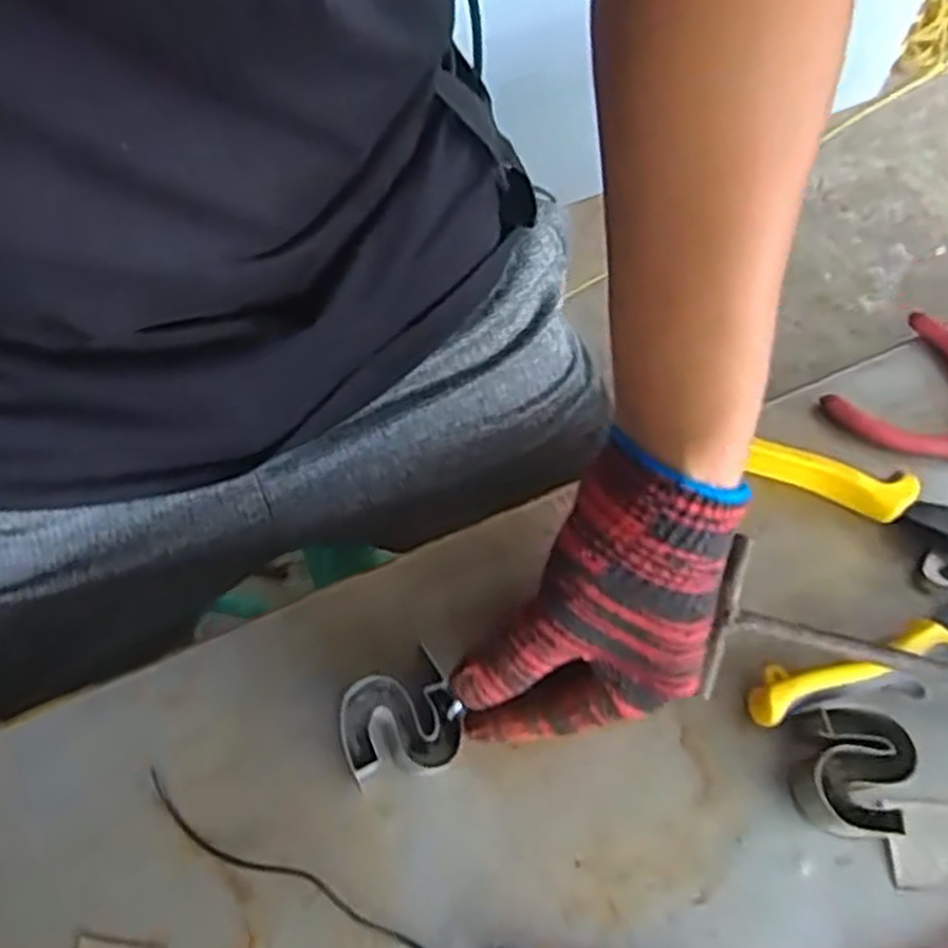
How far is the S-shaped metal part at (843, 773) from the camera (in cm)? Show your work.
Opposite edges: (852, 707), (852, 837)
Real span ~ 6.0 cm
Apparent span = 837 - 707 = 130 px
Focal length ~ 810 px
Depth = focal length * real span / apparent span = 810 * 6.0 / 130 = 37.4 cm
